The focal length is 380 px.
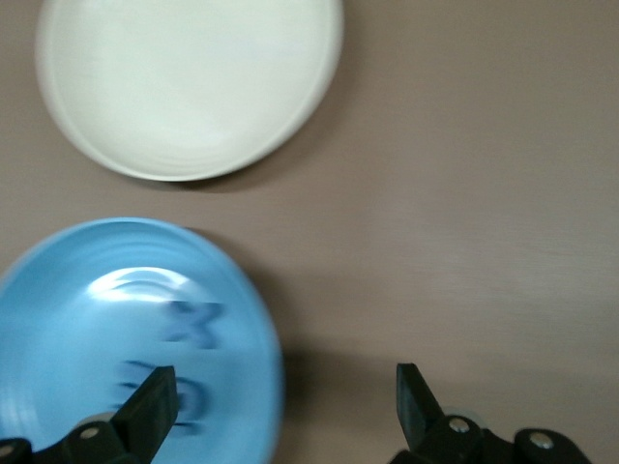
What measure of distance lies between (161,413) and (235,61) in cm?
22.1

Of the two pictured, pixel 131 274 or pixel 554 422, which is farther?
pixel 131 274

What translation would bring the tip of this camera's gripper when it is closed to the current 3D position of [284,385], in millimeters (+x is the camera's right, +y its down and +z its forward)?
(-6, 33, 63)

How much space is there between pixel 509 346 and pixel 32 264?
289 mm

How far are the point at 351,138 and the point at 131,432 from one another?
7.66 inches

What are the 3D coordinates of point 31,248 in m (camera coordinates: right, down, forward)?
(-0.199, 0.011, 0.263)

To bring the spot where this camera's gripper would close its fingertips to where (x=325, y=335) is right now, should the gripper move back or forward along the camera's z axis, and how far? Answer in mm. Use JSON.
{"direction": "forward", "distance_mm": 64}

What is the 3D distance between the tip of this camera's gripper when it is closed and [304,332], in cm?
6.6

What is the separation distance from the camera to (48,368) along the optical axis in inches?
9.54

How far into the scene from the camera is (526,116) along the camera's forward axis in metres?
0.230

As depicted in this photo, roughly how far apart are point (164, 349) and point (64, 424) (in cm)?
8.2

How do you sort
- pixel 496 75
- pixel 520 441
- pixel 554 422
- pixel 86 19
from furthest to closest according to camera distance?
pixel 86 19 → pixel 496 75 → pixel 554 422 → pixel 520 441

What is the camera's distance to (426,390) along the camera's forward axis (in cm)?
12.4

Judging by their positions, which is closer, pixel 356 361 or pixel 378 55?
pixel 356 361

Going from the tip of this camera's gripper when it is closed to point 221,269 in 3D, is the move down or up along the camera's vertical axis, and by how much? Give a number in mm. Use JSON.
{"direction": "up", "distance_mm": 38}

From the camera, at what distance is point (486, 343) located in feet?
0.712

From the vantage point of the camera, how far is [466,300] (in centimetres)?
22.1

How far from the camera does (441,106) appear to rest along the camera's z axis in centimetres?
23.7

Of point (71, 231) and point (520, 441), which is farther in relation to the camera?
point (71, 231)

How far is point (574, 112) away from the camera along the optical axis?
227 mm

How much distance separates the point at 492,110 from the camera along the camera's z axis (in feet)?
0.763

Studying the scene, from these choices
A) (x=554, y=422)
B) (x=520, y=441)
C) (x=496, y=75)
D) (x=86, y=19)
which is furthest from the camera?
(x=86, y=19)

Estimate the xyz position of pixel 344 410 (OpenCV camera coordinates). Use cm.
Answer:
(2.0, 10.5, 22.1)

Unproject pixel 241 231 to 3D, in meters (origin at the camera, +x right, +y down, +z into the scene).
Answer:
(-0.045, -0.001, 0.243)

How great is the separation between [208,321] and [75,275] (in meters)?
0.093

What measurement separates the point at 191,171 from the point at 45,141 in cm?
12.8

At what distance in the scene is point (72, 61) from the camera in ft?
0.854
